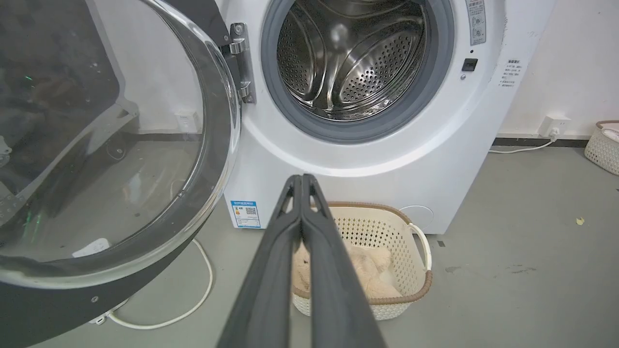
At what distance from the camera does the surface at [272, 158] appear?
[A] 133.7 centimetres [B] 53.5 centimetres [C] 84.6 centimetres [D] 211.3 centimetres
B
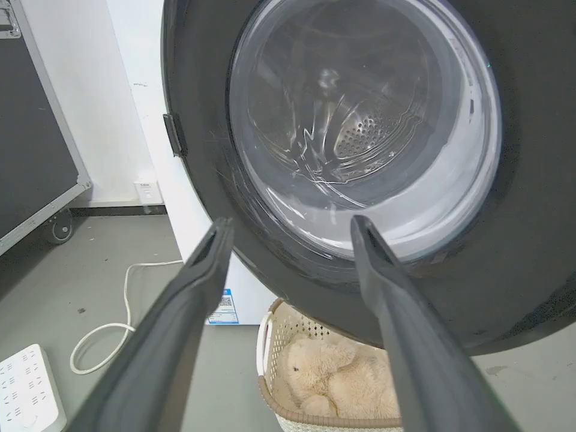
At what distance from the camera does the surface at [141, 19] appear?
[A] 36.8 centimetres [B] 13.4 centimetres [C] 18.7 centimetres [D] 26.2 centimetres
A
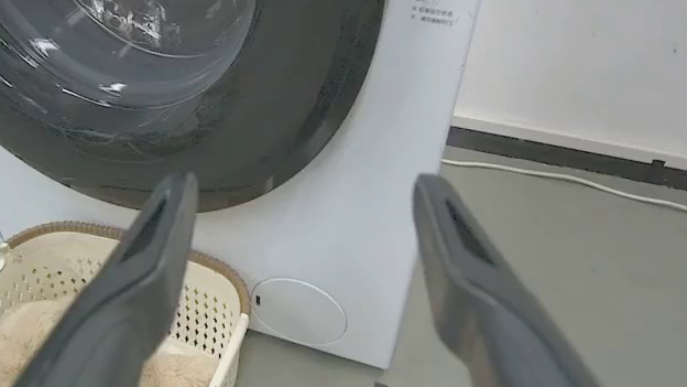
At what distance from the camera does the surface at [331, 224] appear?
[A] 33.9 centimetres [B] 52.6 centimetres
B
